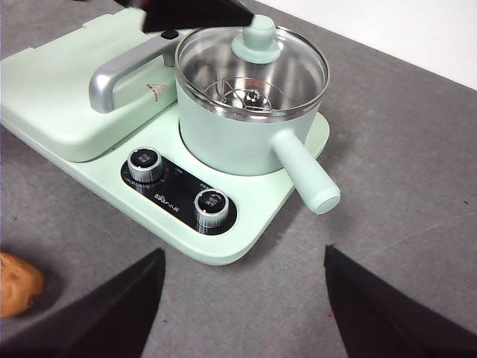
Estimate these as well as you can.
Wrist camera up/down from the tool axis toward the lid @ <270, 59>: up
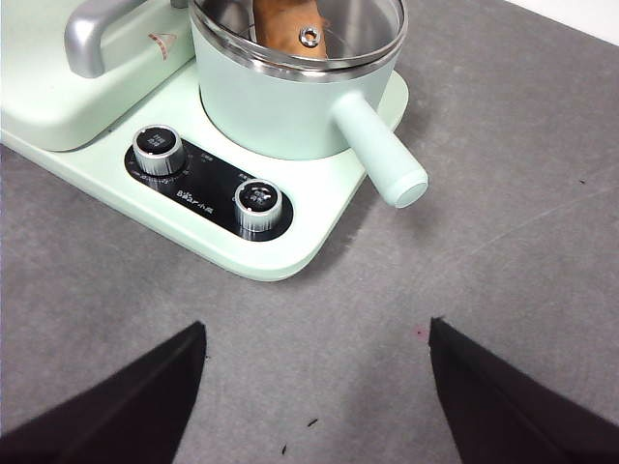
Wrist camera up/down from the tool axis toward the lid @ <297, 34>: up
